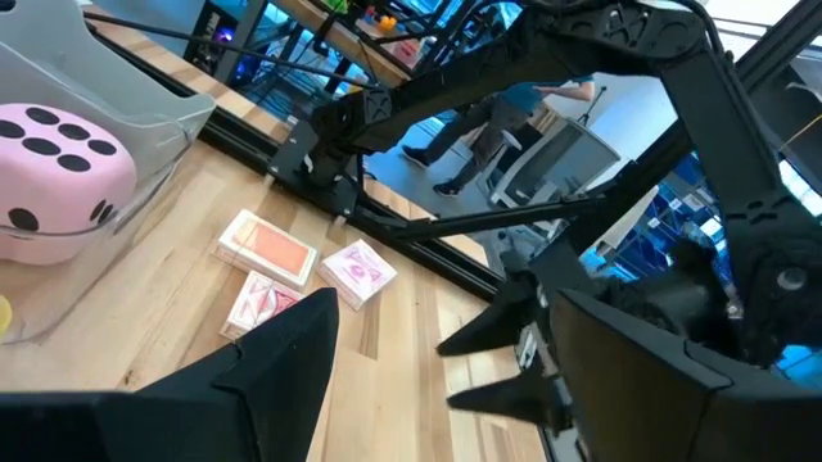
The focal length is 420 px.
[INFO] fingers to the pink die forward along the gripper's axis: 16 cm
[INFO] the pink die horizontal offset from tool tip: 23 cm left
